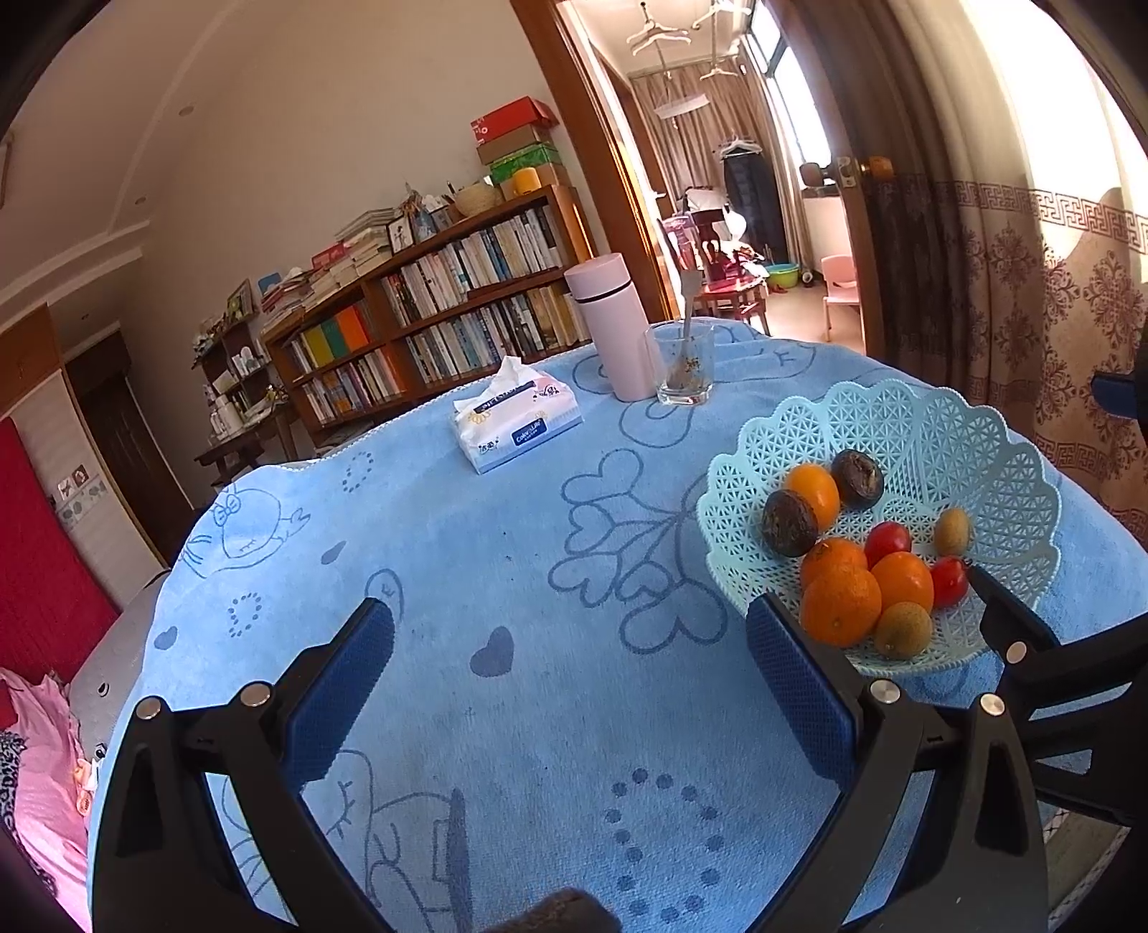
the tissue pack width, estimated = 12.3 centimeters
